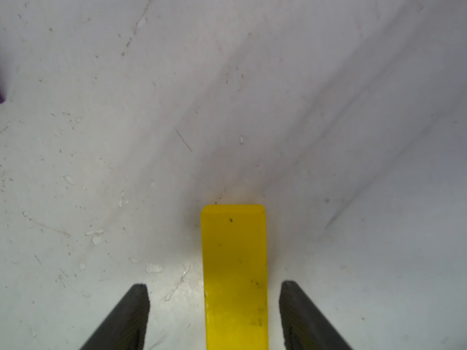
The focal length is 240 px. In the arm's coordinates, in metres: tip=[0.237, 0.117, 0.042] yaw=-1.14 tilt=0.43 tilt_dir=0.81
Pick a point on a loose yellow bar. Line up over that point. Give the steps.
Loose yellow bar: at (235, 283)
Going straight down, the gripper lands at: (219, 275)
Offset right in the picture ≈ 0.007 m
Offset up in the picture ≈ -0.003 m
Picture right, in the arm's axes = (cos(yaw), sin(yaw)) = (cos(-1.14), sin(-1.14)) = (0.418, -0.909)
Picture up, in the arm's axes = (-sin(yaw), cos(yaw)) = (0.909, 0.418)
Move = offset right × picture right + offset up × picture up = 0.007 × (0.418, -0.909) + (-0.003) × (0.909, 0.418) = (0.000, -0.008) m
Target = tip + move = (0.237, 0.117) + (0.000, -0.008) = (0.237, 0.109) m
Distance to move = √(0.000² + (-0.008)²) = 0.008 m
Lined up already (within 0.02 m)? 0.008 < 0.02, so yes
